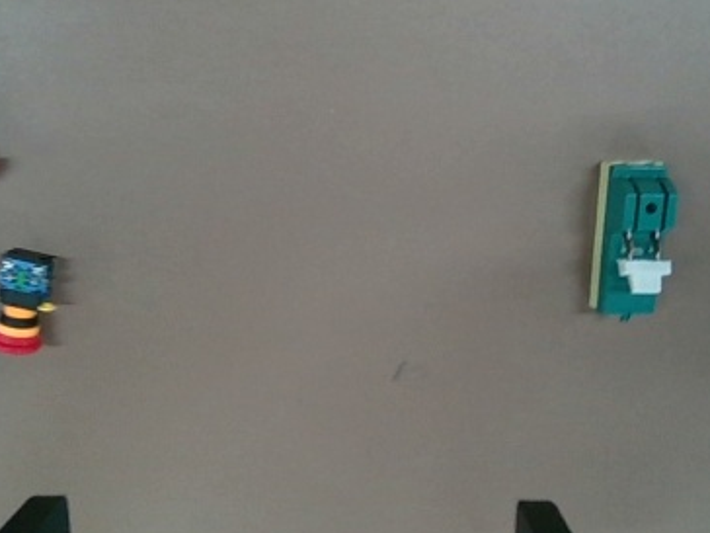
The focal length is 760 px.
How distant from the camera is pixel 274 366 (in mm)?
622

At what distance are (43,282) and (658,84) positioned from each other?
0.50 meters

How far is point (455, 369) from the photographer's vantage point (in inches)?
25.16

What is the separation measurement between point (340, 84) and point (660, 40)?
252 millimetres

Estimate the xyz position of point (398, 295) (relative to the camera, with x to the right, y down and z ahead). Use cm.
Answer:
(3.5, 2.4, 61.8)

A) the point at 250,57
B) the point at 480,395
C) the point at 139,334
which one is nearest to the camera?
the point at 250,57

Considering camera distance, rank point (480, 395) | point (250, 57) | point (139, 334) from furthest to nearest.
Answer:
1. point (480, 395)
2. point (139, 334)
3. point (250, 57)

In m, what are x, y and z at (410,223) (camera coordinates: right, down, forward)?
(0.044, -0.034, 0.603)

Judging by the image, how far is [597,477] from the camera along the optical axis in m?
0.68

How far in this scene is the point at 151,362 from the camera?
0.61 metres

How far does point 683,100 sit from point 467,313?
241 mm

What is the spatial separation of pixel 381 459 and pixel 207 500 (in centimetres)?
15.3

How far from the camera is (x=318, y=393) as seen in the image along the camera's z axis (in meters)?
0.63

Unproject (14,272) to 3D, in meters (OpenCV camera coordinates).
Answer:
(-0.252, 0.004, 0.553)

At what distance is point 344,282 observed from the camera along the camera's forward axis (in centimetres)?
61.0

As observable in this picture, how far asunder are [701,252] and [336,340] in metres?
0.31

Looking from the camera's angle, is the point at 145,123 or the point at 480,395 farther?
the point at 480,395

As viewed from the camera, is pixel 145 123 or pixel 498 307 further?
pixel 498 307

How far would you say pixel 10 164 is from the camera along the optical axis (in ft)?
1.84

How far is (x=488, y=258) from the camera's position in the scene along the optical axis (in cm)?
61.7

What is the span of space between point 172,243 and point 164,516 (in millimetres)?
241

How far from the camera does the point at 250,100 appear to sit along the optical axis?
56.6 centimetres
